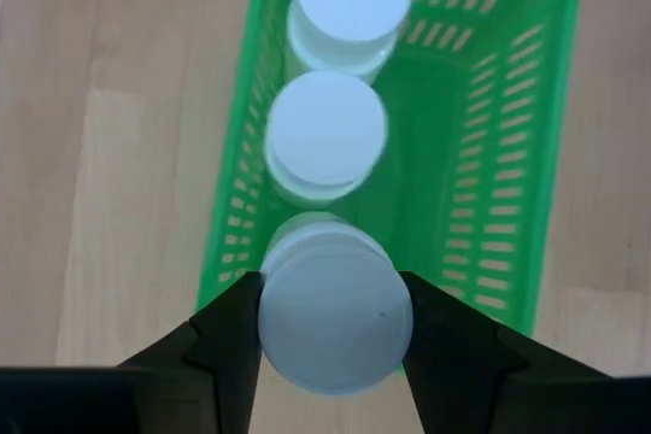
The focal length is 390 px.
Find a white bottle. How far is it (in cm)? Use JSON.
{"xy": [341, 30], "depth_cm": 11.9}
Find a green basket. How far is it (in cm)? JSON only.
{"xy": [451, 200], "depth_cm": 18.6}
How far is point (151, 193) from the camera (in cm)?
18.9
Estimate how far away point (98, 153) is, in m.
0.19
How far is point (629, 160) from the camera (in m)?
0.19
